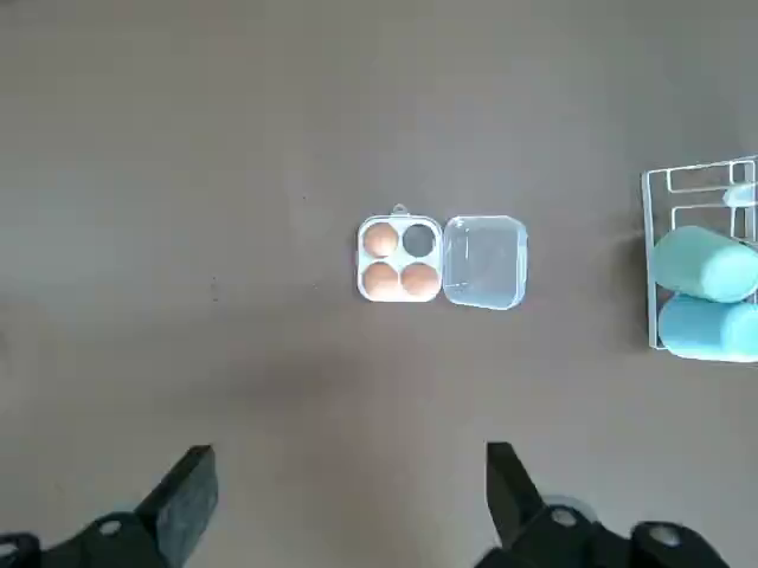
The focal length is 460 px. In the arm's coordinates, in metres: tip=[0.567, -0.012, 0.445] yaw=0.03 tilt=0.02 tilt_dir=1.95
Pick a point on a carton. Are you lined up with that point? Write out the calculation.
Carton: pixel (441, 262)
Going straight down, the gripper lands at: (377, 301)
Error right in the picture: about 0.077 m
Error up in the picture: about 0.045 m
Picture right, in the arm's axes = (cos(yaw), sin(yaw)) = (cos(0.03), sin(0.03)) = (1.000, 0.030)
Picture up, in the arm's axes = (-sin(yaw), cos(yaw)) = (-0.030, 1.000)
Move = error right * picture right + error up * picture up = 0.077 * (1.000, 0.030) + 0.045 * (-0.030, 1.000) = (0.076, 0.047) m
Target = tip + move = (0.567, -0.012) + (0.076, 0.047) = (0.643, 0.035) m
Distance to move = sqrt(0.076^2 + 0.047^2) = 0.089 m
Lined up (within 0.02 m)? 0.089 >= 0.02, so no
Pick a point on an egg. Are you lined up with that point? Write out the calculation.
Egg: pixel (380, 239)
Going straight down, the gripper lands at: (377, 301)
Error right in the picture: about 0.005 m
Error up in the picture: about 0.073 m
Picture right, in the arm's axes = (cos(yaw), sin(yaw)) = (cos(0.03), sin(0.03)) = (1.000, 0.030)
Picture up, in the arm's axes = (-sin(yaw), cos(yaw)) = (-0.030, 1.000)
Move = error right * picture right + error up * picture up = 0.005 * (1.000, 0.030) + 0.073 * (-0.030, 1.000) = (0.003, 0.073) m
Target = tip + move = (0.567, -0.012) + (0.003, 0.073) = (0.570, 0.061) m
Distance to move = sqrt(0.003^2 + 0.073^2) = 0.073 m
Lined up (within 0.02 m)? 0.073 >= 0.02, so no
